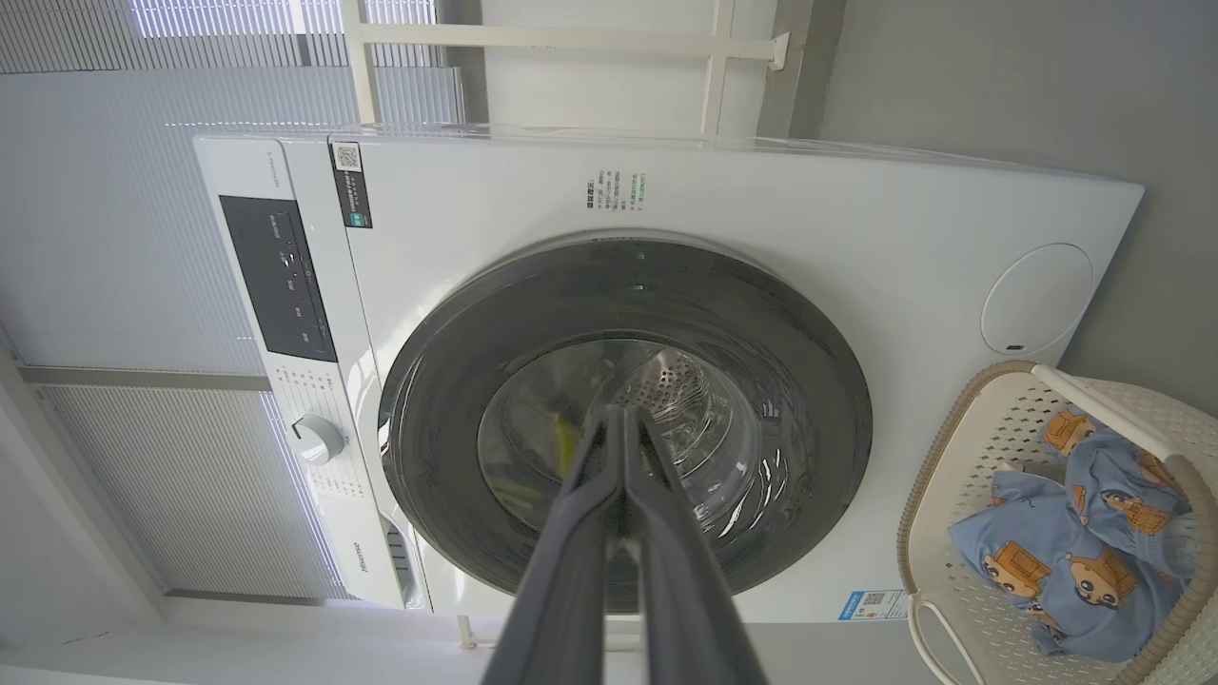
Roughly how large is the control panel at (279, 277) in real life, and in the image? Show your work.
Actual span ≈ 14.6 cm
Edge pixels: (257, 198), (301, 356)
Apparent span = √((301 - 257)² + (356 - 198)²) = 164 px
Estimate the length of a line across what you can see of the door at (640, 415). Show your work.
Actual span ≈ 42.5 cm
Edge pixels: (390, 414), (871, 416)
Apparent span = √((871 - 390)² + (416 - 414)²) = 481 px
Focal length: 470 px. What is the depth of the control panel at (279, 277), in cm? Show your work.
Depth = focal length × actual span / apparent span = 470 × 14.6 / 164 = 41.8 cm
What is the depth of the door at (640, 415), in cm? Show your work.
Depth = focal length × actual span / apparent span = 470 × 42.5 / 481 = 41.5 cm
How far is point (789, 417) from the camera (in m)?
0.412
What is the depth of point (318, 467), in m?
0.509
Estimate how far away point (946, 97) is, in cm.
62.6
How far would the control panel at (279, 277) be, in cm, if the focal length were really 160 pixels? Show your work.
Depth = focal length × actual span / apparent span = 160 × 14.6 / 164 = 14.2 cm
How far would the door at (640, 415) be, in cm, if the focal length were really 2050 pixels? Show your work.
Depth = focal length × actual span / apparent span = 2050 × 42.5 / 481 = 181.1 cm
